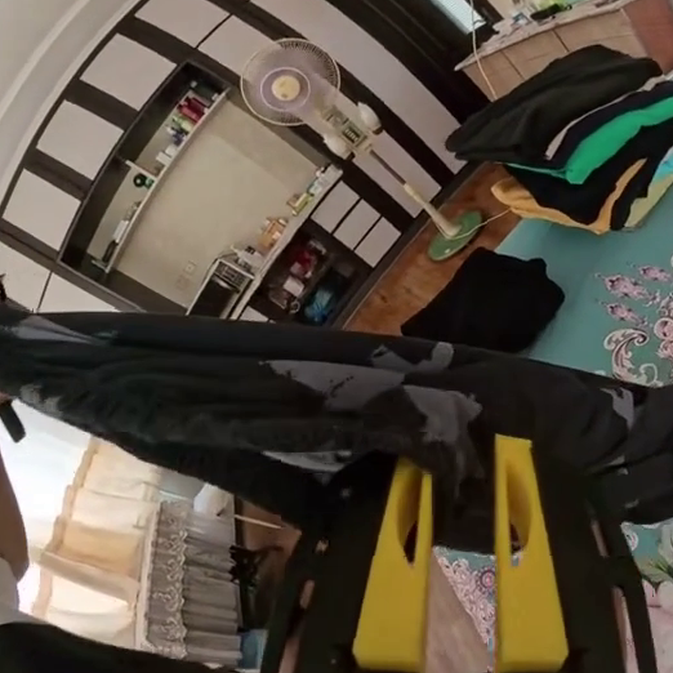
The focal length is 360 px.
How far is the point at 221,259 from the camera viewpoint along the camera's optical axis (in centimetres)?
305.0

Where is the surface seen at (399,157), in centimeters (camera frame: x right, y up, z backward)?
(42.1, 149.2, -290.5)

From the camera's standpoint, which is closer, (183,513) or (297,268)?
(183,513)

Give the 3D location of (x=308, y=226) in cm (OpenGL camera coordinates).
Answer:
(-25.0, 89.2, -301.5)

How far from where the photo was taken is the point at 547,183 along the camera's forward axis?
606mm

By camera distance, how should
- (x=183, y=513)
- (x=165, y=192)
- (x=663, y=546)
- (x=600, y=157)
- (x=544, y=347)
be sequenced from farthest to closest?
(x=165, y=192) > (x=183, y=513) > (x=544, y=347) > (x=600, y=157) > (x=663, y=546)

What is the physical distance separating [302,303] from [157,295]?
1.316 metres

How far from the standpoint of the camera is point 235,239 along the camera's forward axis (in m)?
3.328

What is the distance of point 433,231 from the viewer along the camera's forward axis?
2915 millimetres

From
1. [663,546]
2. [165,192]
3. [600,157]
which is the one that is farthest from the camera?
[165,192]

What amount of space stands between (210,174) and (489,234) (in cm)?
234.1

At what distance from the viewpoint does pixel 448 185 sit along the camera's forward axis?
3059 millimetres

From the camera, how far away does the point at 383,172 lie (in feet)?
9.485

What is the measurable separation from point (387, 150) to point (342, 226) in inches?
28.24

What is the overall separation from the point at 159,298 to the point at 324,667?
11.734ft

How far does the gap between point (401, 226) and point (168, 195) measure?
6.630 ft

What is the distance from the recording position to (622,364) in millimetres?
480

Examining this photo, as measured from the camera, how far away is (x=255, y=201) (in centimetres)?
325.8

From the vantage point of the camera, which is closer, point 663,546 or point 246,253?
point 663,546

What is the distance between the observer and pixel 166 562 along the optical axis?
1.682m

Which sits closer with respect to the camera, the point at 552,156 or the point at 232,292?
the point at 552,156

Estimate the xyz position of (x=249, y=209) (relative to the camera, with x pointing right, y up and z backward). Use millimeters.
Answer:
(-801, 1134, -3272)

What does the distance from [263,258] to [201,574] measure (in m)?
2.429
